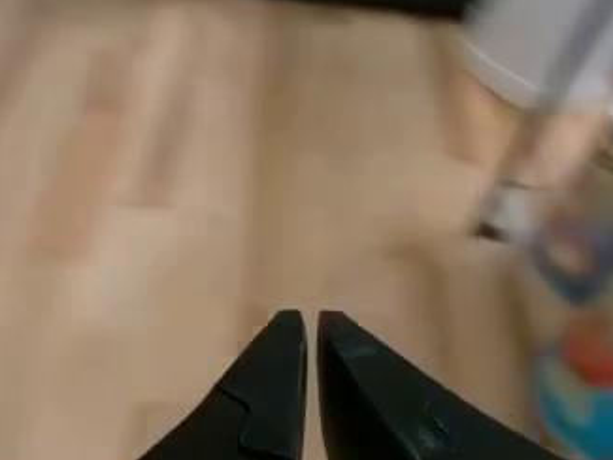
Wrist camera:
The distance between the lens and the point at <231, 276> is 367 millimeters.
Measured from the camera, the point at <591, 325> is 262 millimeters away.
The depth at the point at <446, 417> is 68 millimeters.
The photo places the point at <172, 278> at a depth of 359 millimeters.
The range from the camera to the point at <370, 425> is 71 millimeters.
